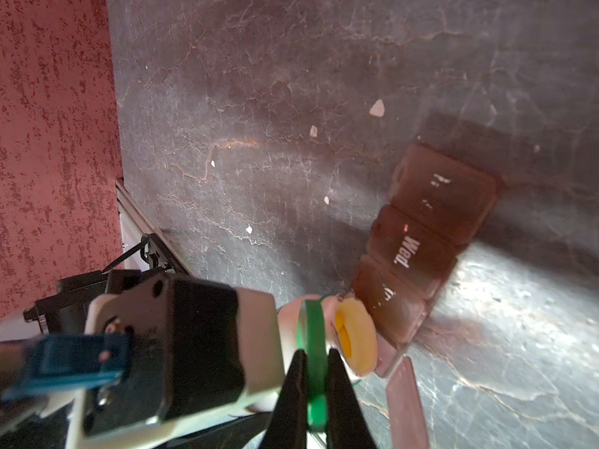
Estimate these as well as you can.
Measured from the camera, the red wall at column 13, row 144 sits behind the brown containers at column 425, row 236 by 35.3 cm.
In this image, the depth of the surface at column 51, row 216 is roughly 54.5 cm.
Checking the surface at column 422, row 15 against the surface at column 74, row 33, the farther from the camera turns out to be the surface at column 74, row 33.
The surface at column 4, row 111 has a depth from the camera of 44.6 cm.
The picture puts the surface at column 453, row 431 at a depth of 15.2 cm.
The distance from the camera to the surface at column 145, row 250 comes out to 48.2 cm.
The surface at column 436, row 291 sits 12.1 cm from the camera.
